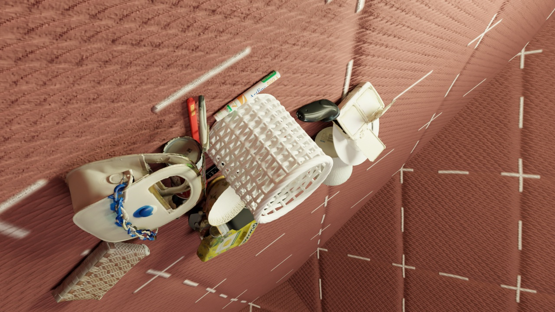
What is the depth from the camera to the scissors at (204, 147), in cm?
67.4
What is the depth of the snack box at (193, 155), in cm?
74.6
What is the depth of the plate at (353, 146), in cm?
111.8
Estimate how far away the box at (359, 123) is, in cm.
104.5
